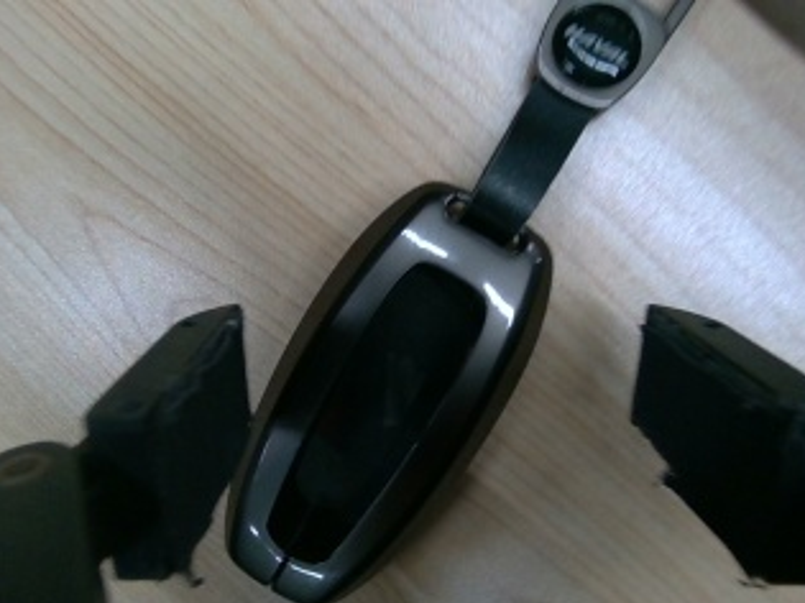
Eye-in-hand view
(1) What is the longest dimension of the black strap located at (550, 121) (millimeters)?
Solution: roughly 29 millimeters
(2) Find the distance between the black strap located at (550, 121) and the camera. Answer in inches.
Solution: roughly 4.0 inches
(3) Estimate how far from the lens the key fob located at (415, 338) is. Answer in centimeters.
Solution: roughly 10.4 centimeters
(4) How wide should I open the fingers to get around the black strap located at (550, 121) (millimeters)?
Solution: roughly 11 millimeters
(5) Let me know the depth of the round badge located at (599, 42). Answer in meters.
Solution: roughly 0.099 meters
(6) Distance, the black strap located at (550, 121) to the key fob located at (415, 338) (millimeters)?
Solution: roughly 47 millimeters
